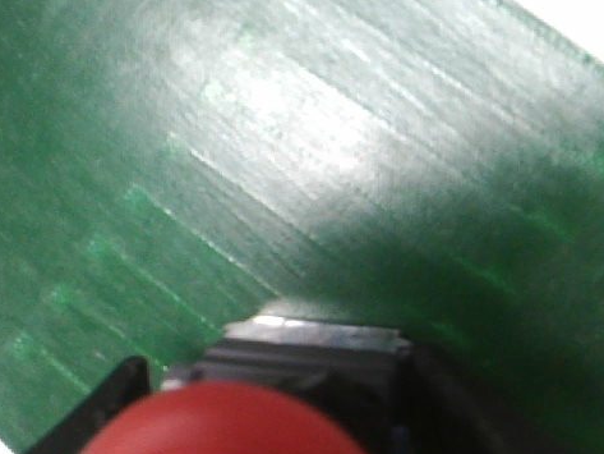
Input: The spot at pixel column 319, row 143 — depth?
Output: 12.7 cm
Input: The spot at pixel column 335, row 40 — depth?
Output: 12.6 cm
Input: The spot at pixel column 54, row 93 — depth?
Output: 13.6 cm
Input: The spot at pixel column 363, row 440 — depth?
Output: 9.1 cm
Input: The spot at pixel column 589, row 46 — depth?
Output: 12.0 cm
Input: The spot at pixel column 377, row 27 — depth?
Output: 12.5 cm
